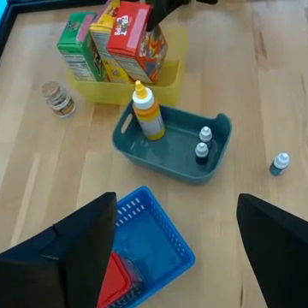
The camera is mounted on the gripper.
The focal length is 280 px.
(1) width check, the yellow squeeze bottle at (145, 113) vs 0.7 inches: is it wider
(yes/no)
Solution: yes
